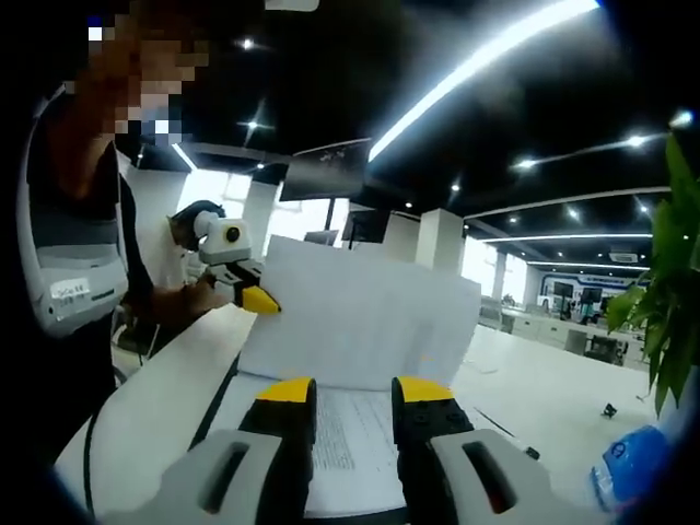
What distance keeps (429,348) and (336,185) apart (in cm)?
101.8

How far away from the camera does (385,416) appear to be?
0.22m

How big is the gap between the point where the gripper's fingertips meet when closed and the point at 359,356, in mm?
154

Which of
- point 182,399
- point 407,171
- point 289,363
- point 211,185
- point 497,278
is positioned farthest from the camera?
point 497,278

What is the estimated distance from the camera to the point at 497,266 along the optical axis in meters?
5.41

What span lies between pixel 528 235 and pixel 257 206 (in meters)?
6.35

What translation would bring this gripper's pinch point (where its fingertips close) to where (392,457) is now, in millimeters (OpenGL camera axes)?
(21, -106, -22)

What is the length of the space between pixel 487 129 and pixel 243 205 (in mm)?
4649

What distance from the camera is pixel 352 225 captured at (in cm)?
238.3

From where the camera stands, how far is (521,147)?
2.15 metres

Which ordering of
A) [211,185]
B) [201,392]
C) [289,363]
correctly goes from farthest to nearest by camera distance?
[211,185]
[289,363]
[201,392]

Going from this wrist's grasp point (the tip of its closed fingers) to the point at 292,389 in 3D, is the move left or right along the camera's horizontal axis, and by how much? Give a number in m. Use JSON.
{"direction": "left", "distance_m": 0.039}

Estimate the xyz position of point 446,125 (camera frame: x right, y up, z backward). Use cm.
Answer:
(115.8, 182.7, -233.0)

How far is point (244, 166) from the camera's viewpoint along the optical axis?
412.0 cm

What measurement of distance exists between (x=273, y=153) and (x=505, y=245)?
5.97m

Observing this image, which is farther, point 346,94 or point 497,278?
point 497,278

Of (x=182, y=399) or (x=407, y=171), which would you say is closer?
(x=182, y=399)

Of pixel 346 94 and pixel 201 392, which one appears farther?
pixel 346 94

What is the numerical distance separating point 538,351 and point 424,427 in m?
0.85

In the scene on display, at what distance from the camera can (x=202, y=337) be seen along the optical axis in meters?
0.32

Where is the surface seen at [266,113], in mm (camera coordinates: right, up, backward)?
(-1246, 2218, -2541)

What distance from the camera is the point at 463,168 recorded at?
10.292 ft

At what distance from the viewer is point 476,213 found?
4421mm

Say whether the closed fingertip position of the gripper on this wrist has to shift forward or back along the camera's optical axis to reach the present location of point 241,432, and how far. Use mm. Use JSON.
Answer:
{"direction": "back", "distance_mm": 72}

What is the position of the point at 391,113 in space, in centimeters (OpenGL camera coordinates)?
(44.5, 192.8, -234.3)

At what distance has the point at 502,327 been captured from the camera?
2.48 metres

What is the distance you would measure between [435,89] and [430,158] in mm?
1746
